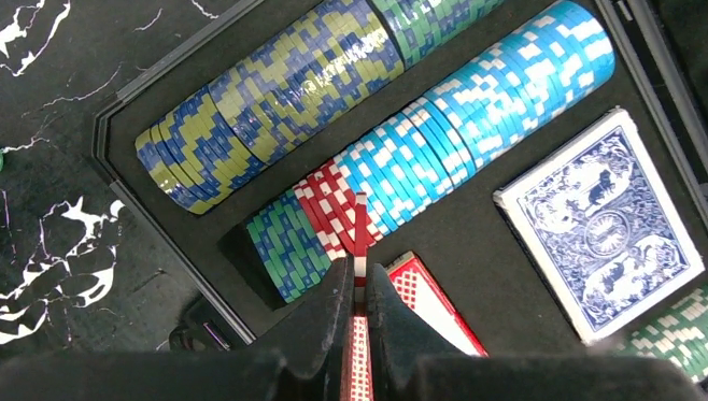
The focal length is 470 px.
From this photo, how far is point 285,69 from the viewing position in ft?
0.554

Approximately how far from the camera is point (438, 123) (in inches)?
6.99

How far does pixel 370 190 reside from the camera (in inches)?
7.08

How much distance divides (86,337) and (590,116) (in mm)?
277

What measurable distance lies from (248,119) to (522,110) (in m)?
0.103

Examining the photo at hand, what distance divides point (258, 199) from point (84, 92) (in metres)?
0.110

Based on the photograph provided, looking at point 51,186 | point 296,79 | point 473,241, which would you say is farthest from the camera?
point 51,186

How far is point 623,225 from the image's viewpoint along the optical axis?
0.201 m

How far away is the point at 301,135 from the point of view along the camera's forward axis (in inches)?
7.16

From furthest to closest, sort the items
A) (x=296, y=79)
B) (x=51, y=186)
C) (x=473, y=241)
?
(x=51, y=186) > (x=473, y=241) > (x=296, y=79)

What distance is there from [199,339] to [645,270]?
0.208 metres

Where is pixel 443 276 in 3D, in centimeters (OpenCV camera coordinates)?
(4.0, 3.4, 20.5)

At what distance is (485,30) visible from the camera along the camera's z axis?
0.186m

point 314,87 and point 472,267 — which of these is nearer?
point 314,87

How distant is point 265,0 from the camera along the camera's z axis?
7.05 inches

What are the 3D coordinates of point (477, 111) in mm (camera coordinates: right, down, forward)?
(47, -34, 176)

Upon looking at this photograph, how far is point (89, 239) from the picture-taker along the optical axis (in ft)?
0.798

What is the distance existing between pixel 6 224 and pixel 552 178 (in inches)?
10.42

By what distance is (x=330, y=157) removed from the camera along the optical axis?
19.4 cm

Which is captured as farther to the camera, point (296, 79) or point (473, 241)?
point (473, 241)

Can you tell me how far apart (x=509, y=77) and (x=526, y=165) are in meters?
0.042

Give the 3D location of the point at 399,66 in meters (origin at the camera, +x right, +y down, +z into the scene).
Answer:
(0.018, -0.051, 0.179)

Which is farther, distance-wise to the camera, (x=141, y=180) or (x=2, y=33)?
(x=2, y=33)
